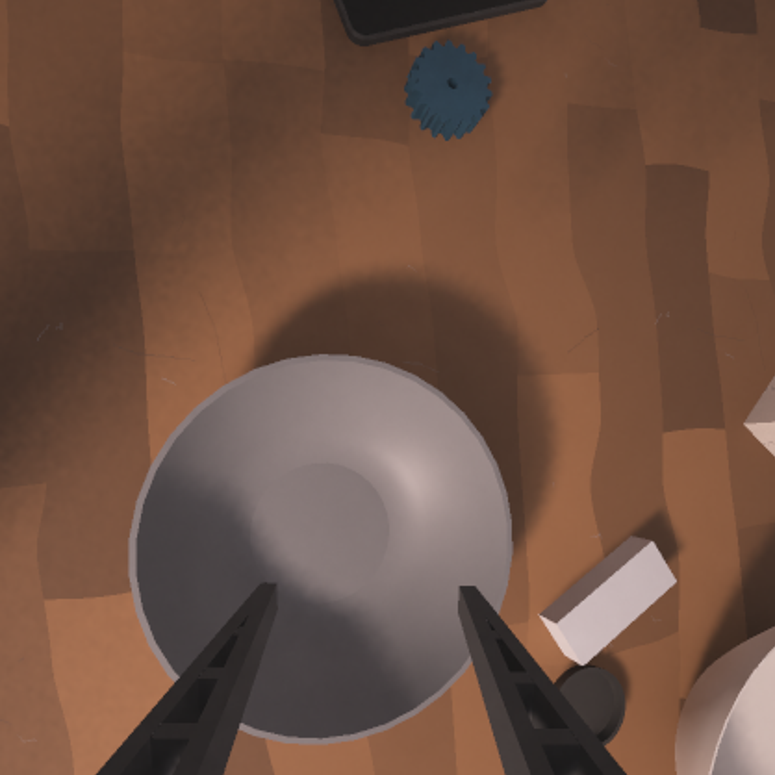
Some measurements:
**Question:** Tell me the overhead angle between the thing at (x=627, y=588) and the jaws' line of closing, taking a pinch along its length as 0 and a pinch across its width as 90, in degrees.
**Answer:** 35°

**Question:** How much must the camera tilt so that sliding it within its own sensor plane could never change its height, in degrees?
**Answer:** 17°

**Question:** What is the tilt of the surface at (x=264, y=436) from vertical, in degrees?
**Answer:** 50°

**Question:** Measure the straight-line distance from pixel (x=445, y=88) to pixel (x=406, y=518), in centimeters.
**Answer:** 26 cm

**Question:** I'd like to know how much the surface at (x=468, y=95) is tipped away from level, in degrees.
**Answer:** 1°

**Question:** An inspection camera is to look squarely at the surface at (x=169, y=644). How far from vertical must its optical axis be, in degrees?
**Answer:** 64°

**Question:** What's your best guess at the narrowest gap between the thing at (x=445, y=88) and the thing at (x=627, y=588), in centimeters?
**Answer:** 29 cm

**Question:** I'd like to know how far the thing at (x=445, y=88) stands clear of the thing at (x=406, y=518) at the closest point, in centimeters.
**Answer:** 16 cm

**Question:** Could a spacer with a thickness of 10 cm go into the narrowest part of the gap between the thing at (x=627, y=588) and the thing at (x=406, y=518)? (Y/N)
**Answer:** N

